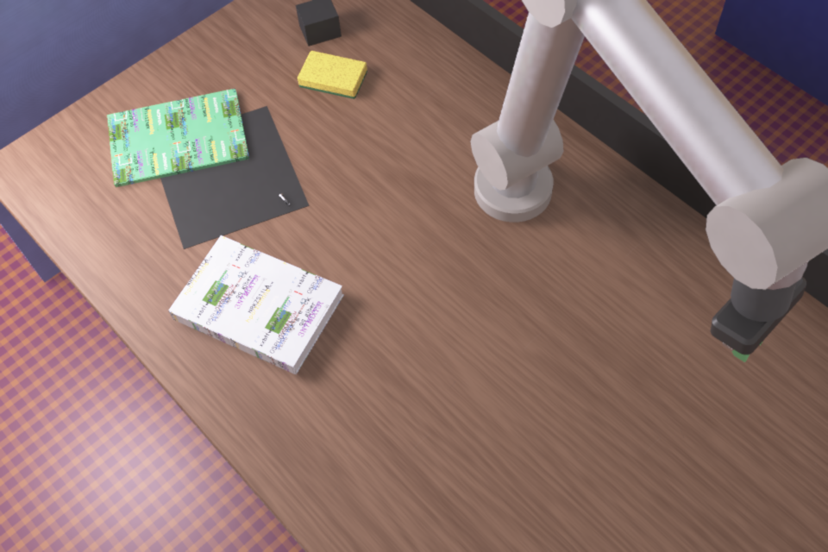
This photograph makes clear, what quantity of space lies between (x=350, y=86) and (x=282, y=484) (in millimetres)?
763

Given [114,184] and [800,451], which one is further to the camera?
[114,184]

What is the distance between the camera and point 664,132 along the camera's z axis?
1.082 m

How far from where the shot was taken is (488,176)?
1579 mm

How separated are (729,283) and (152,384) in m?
1.304

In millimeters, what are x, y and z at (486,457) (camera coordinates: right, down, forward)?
(109, 274, 1422)

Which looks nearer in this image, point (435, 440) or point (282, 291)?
point (435, 440)

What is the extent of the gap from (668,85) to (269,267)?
0.761 meters

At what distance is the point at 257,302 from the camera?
1.540 m

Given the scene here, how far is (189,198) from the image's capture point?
168.6cm

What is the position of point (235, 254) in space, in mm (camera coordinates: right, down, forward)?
(-301, -36, 1588)

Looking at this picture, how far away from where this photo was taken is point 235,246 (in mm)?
1597

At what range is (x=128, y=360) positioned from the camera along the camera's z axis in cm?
220.9

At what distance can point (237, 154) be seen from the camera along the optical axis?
1.721 meters

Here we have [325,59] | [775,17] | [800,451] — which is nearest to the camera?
[800,451]

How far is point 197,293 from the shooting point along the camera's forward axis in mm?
1553

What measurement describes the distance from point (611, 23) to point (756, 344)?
1.383ft
